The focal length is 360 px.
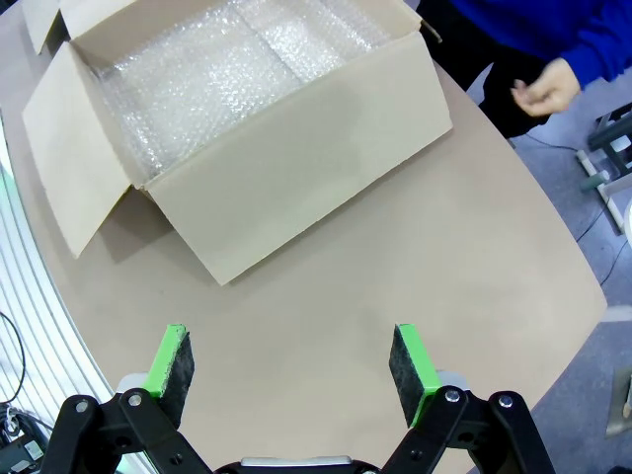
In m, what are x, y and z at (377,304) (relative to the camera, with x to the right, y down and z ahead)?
(0.067, 0.066, 0.385)

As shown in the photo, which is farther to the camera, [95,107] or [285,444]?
[285,444]

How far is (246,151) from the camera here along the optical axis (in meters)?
0.31

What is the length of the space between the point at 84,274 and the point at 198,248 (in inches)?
7.09

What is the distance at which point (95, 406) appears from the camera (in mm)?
81

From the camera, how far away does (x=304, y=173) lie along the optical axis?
13.25 inches

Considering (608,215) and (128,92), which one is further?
(608,215)

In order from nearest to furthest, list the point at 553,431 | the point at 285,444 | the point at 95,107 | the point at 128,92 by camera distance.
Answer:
the point at 95,107 → the point at 285,444 → the point at 128,92 → the point at 553,431

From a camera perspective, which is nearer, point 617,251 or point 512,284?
point 512,284

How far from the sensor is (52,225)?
1.232 ft

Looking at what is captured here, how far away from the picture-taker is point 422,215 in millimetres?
407

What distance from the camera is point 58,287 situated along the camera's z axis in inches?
14.26

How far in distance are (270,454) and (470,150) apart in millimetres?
442

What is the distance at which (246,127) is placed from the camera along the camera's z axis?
0.30 m

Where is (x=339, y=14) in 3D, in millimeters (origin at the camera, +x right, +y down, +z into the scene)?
(31, -314, 421)

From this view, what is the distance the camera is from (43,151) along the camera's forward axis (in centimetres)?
32.2

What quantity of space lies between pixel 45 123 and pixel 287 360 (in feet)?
1.29

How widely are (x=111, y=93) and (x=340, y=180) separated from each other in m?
0.31

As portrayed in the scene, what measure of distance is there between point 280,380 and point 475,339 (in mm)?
229

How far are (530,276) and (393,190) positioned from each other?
8.39 inches

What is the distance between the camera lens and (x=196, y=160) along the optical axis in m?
0.29

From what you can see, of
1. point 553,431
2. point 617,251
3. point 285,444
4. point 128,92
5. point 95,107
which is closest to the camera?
point 95,107

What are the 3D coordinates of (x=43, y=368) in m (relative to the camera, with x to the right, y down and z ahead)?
(-0.345, 0.158, 0.341)
